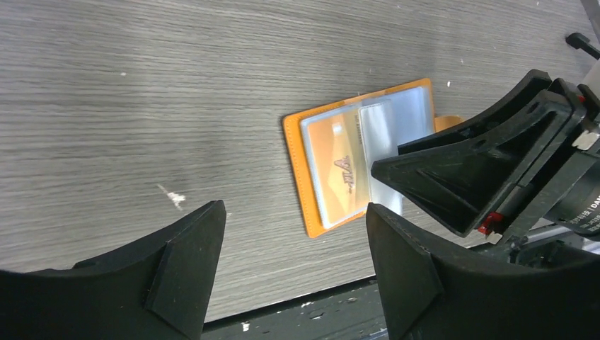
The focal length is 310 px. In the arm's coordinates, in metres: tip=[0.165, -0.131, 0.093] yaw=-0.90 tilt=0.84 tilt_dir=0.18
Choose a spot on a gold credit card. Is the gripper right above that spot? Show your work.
Gold credit card: at (332, 137)
Spot straight below the gripper: (239, 179)
Offset right in the image ~ 0.075 m
Offset up in the image ~ 0.029 m
Image right, in the arm's axes = (cos(yaw), sin(yaw)) = (cos(-0.90), sin(-0.90)) = (0.622, -0.783)
Image up, in the arm's axes = (-sin(yaw), cos(yaw)) = (0.783, 0.622)
Move = offset right * image right + offset up * image up = 0.075 * (0.622, -0.783) + 0.029 * (0.783, 0.622) = (0.069, -0.041) m
Target = tip + move = (0.165, -0.131) + (0.069, -0.041) = (0.234, -0.172) m
Distance to move = sqrt(0.069**2 + (-0.041)**2) = 0.080 m
Lined up (within 0.02 m)? 0.080 >= 0.02, so no
